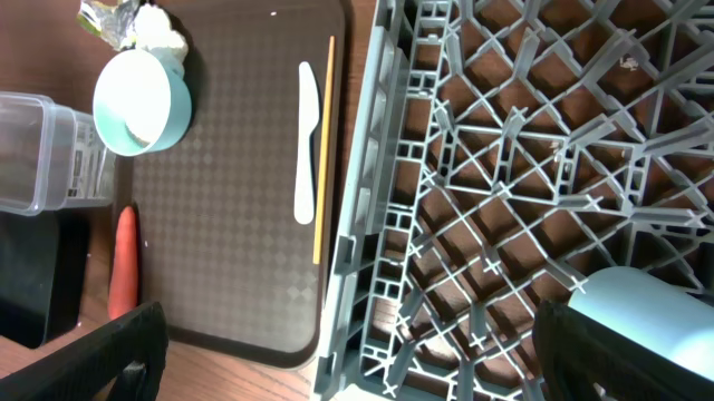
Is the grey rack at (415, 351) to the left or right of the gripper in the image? right
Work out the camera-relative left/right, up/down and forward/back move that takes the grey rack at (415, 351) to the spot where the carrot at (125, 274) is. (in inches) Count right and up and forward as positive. (-13.4, 2.1, 3.7)
